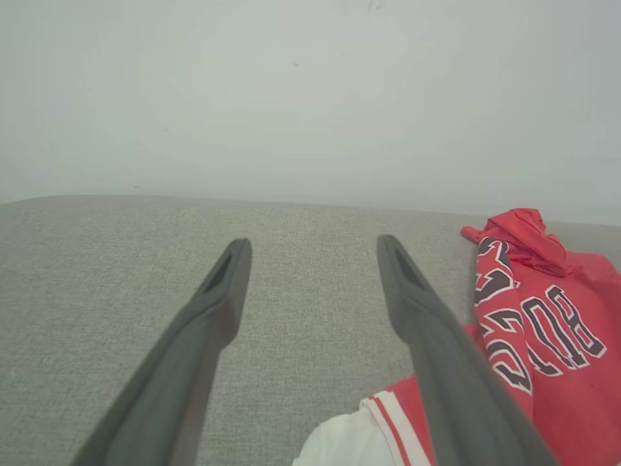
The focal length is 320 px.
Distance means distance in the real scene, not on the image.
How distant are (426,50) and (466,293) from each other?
1.269 feet

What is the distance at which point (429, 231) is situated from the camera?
39.1 centimetres

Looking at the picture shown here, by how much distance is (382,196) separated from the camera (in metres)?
0.604

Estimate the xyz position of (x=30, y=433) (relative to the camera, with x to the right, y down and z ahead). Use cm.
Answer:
(-15.3, 10.9, 17.5)

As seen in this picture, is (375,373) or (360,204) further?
(360,204)

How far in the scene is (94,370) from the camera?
8.15 inches

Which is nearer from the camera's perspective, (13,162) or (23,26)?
(23,26)

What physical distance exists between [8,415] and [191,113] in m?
0.445

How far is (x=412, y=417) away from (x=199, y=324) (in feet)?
0.495

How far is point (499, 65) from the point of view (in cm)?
48.4

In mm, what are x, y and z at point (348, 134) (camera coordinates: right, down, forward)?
(65, -170, 537)

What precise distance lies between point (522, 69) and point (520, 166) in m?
0.181

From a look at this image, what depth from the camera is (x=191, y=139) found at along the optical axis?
1.758 feet

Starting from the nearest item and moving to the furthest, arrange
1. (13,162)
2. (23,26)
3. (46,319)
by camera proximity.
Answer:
(46,319)
(23,26)
(13,162)

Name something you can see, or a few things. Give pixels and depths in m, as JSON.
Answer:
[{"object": "white wall", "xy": [331, 98], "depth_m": 0.505}, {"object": "cushion", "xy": [79, 310], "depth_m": 0.246}]

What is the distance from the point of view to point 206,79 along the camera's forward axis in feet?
1.596

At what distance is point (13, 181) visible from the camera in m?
0.566

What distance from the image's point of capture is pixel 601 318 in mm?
250
